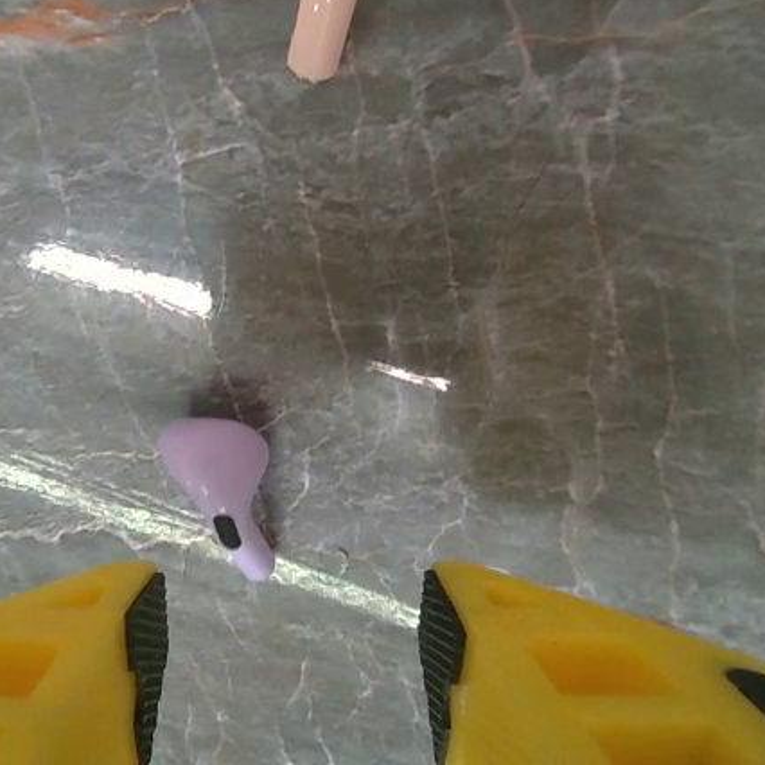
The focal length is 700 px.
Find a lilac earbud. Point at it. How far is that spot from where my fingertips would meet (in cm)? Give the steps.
Where the fingertips would meet: at (293, 592), depth ≈ 9.3 cm
Lilac earbud: at (218, 458), depth ≈ 10.1 cm
Forward = object depth - fingertip depth = 10.1 - 9.3 = 0.8 cm
Right of the fingertips ≈ -1.1 cm
Down from the fingertips ≈ -1.6 cm
Total distance = √(forward² + right² + down²) = √(0.8² + (-1.1)² + (-1.6)²) = 2.1 cm
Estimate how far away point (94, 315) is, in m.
0.106
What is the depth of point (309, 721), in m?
0.138
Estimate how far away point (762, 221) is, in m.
0.079
